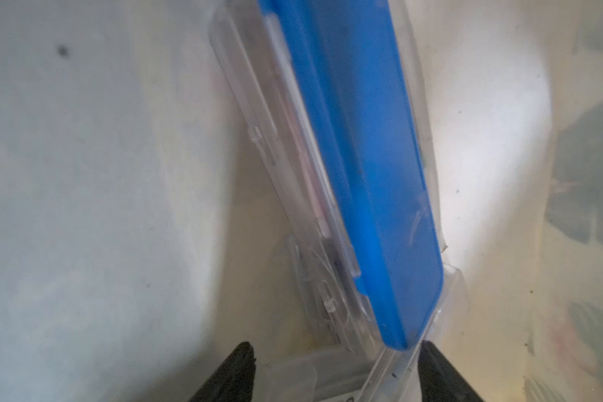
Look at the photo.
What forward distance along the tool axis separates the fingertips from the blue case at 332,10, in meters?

0.028 m

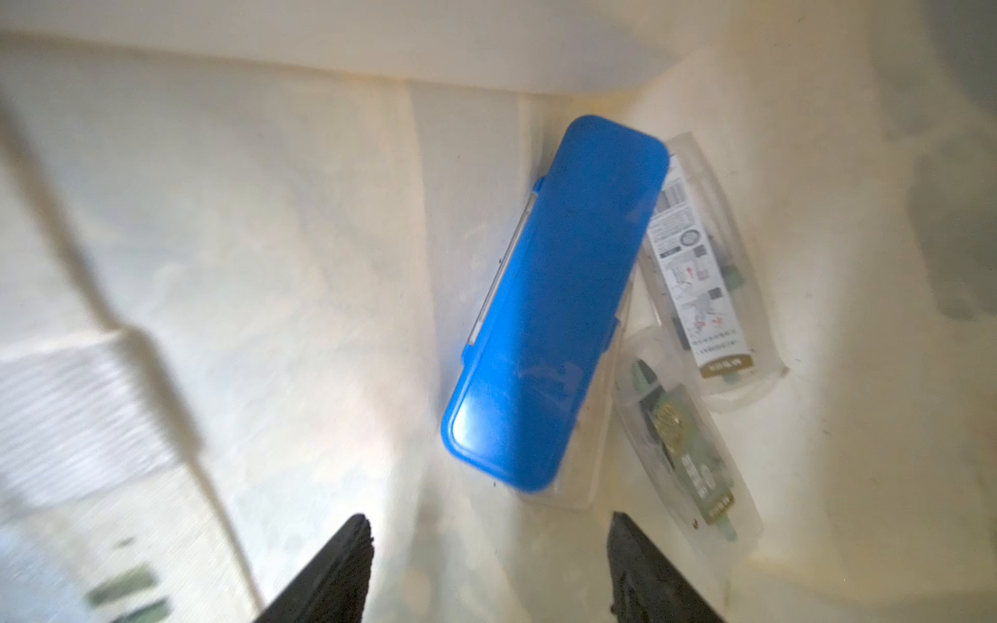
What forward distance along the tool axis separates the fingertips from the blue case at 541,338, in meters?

0.062 m

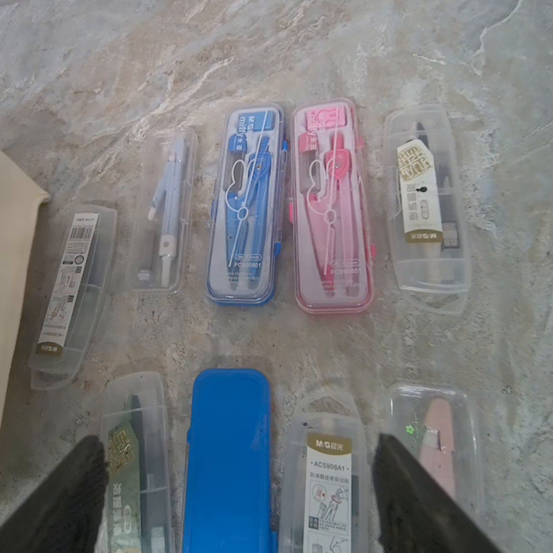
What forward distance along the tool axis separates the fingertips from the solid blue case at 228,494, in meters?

0.075 m

